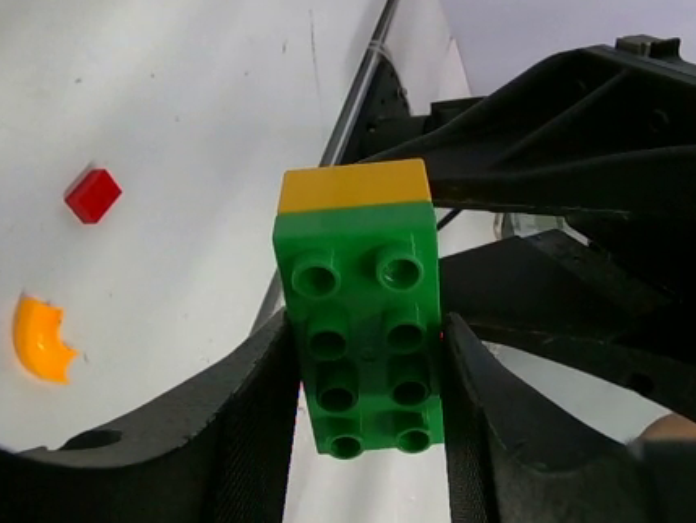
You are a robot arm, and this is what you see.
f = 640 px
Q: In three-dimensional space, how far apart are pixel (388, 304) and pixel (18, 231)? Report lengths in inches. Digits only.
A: 9.0
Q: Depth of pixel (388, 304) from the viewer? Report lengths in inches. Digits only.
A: 5.0
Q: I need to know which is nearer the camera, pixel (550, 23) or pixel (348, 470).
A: pixel (348, 470)
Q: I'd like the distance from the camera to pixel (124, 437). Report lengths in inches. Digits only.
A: 3.0
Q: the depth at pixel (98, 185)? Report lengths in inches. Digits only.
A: 12.7
